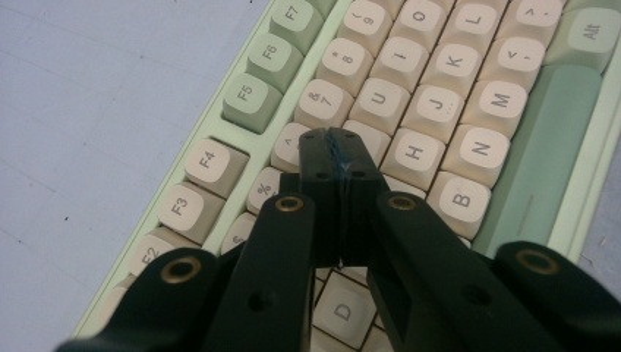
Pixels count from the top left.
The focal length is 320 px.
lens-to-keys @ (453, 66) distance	0.113 m
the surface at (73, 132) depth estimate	0.182 m
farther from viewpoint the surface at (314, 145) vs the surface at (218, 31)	the surface at (218, 31)
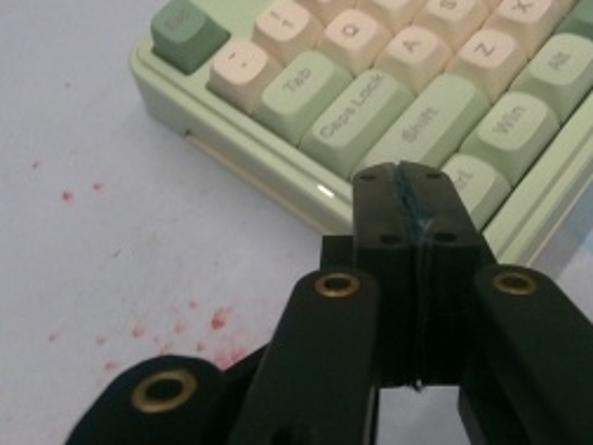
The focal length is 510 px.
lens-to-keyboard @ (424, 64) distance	0.141 m
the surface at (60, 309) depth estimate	0.177 m
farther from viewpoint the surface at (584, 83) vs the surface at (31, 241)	the surface at (31, 241)
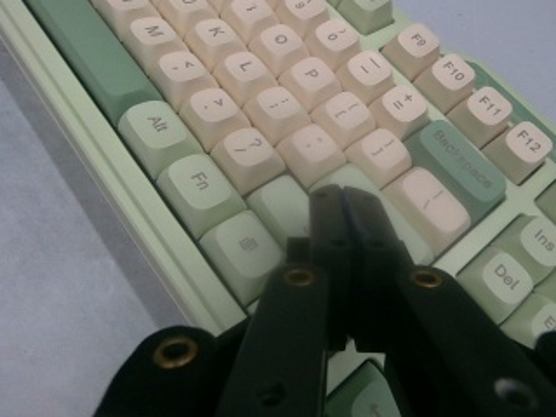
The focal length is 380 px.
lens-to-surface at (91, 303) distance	0.118 m
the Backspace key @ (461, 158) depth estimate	0.123 m
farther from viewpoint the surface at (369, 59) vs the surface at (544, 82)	the surface at (544, 82)
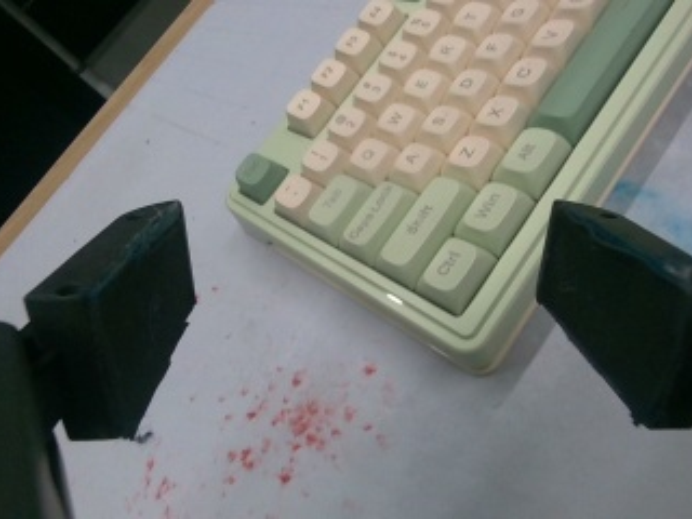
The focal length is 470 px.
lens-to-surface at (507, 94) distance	0.174 m
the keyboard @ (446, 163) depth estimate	0.170 m
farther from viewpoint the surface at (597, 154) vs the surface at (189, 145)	the surface at (189, 145)
